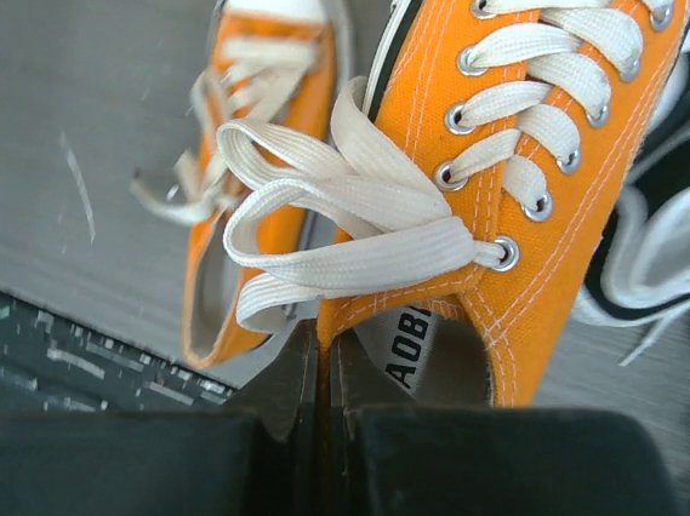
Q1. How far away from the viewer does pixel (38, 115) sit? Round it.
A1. 35 cm

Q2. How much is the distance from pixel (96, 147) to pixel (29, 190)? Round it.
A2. 7 cm

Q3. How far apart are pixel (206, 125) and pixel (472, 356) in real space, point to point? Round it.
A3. 21 cm

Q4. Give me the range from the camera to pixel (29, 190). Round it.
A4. 35 cm

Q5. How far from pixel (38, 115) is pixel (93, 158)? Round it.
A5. 5 cm

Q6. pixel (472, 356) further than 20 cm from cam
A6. No

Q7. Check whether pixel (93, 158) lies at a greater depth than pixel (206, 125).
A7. Yes

